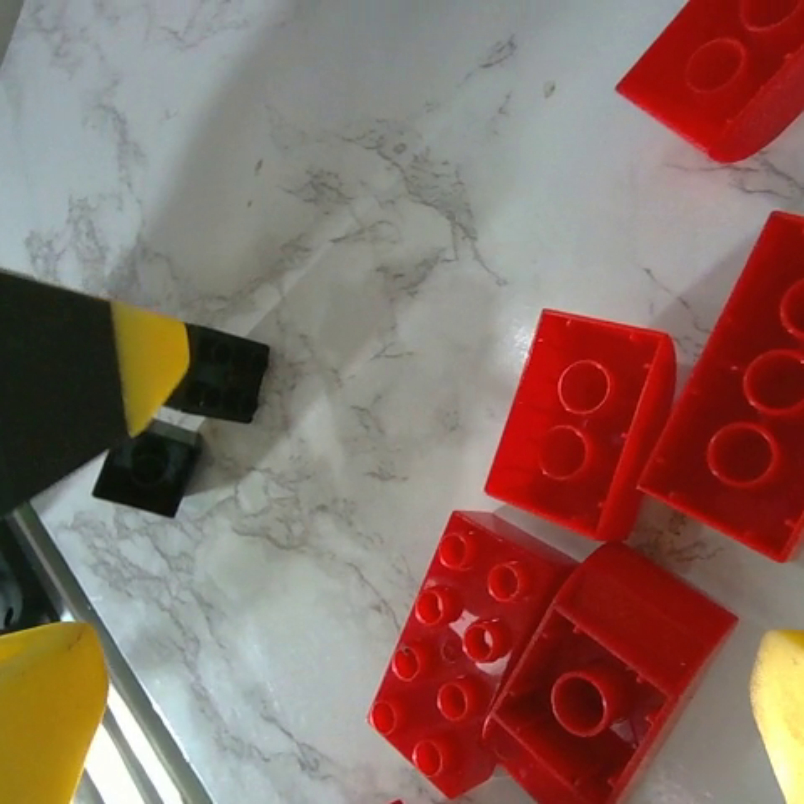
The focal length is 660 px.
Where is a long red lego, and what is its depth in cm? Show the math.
Position in the image: (489, 585)
Endpoints: (420, 769), (517, 529)
Size in pixels = √((517 - 420)² + (769 - 529)²) = 259 px
True size ≈ 6.4 cm
Depth = focal length × true size / size in pixels = 660 × 6.4 / 259 = 16.3 cm
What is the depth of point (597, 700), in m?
0.143
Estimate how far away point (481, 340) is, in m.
0.197
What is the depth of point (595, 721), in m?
0.140
